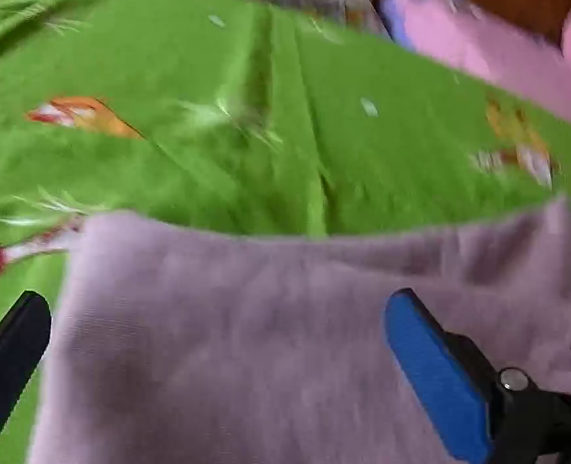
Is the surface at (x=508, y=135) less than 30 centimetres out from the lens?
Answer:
No.
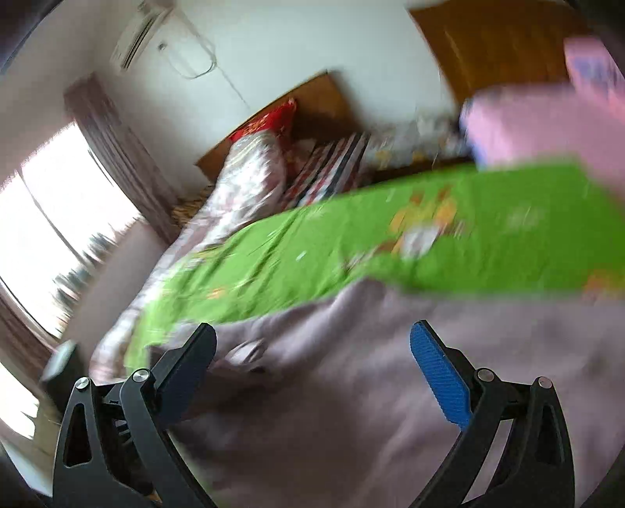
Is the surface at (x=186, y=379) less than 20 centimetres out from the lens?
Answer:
Yes.
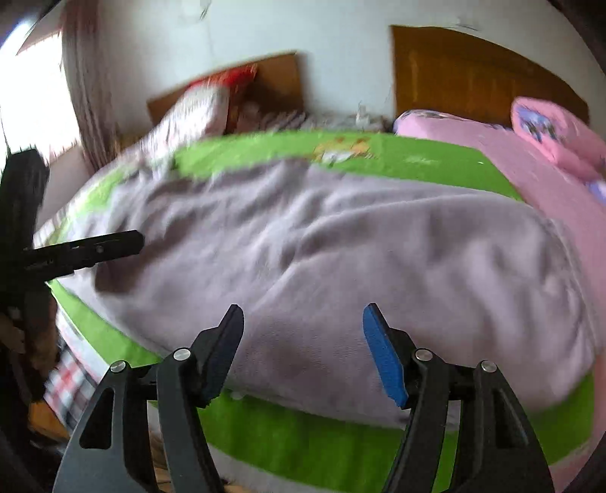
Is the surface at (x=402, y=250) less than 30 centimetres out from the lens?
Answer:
Yes.
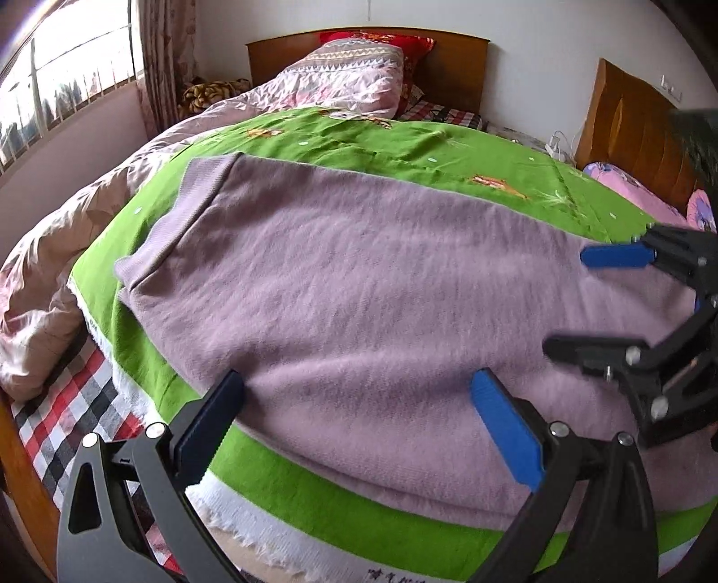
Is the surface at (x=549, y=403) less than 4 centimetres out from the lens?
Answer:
No.
